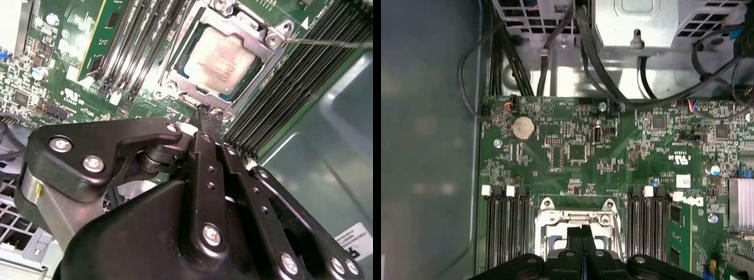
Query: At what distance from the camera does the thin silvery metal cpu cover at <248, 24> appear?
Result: I'd say 16.0 centimetres.
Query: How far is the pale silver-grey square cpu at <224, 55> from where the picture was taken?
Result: The pale silver-grey square cpu at <224, 55> sits about 17.1 centimetres away.
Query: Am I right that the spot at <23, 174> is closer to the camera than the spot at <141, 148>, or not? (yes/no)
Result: Yes.
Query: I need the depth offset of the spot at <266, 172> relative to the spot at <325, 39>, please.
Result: -4.4 centimetres, approximately.
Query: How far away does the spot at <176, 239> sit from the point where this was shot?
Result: Estimated at 6.4 centimetres.
